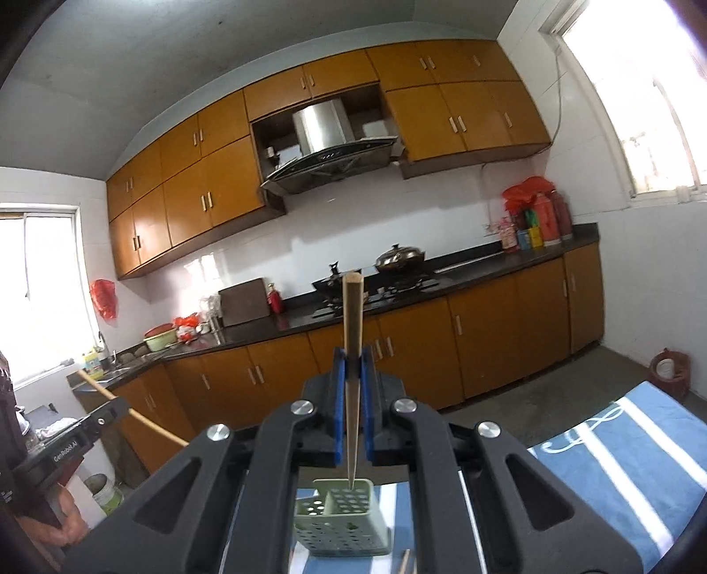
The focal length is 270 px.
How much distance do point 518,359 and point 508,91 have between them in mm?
1813

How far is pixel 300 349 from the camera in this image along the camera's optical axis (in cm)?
141.8

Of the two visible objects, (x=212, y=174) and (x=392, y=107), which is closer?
(x=392, y=107)

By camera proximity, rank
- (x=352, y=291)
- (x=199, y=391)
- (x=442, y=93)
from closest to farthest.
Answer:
1. (x=352, y=291)
2. (x=442, y=93)
3. (x=199, y=391)

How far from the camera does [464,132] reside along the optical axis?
1.39 meters

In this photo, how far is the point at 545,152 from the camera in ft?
4.76

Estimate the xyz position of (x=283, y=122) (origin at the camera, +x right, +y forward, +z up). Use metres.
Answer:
(-0.485, 1.617, 1.162)

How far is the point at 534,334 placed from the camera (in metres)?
1.31

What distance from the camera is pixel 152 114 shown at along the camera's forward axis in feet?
4.79

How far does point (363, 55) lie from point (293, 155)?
923 mm

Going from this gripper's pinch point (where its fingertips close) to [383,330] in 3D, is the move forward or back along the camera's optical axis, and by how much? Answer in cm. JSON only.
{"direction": "forward", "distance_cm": 124.4}

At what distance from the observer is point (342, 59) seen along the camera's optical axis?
1362mm

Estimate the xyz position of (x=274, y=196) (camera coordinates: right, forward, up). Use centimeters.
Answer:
(-52.2, 169.4, 61.3)

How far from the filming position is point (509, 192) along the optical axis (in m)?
1.68

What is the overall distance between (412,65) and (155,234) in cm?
220.1

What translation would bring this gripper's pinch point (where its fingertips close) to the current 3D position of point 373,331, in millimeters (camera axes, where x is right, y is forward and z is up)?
(105, 1248, -186)

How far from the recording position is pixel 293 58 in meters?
1.41

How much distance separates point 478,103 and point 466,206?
771mm

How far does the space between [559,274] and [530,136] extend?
0.96 metres

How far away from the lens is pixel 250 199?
1.54 m

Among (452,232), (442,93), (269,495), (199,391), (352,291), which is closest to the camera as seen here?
(269,495)

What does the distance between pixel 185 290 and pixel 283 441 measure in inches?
97.04

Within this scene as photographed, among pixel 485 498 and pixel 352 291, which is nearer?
pixel 485 498

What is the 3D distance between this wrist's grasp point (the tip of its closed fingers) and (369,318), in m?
1.25

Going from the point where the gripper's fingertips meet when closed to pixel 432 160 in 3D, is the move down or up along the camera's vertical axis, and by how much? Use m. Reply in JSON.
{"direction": "up", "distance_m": 0.813}

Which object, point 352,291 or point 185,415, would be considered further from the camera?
point 185,415

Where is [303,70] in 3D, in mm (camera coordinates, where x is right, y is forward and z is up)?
(-334, 1392, 1480)
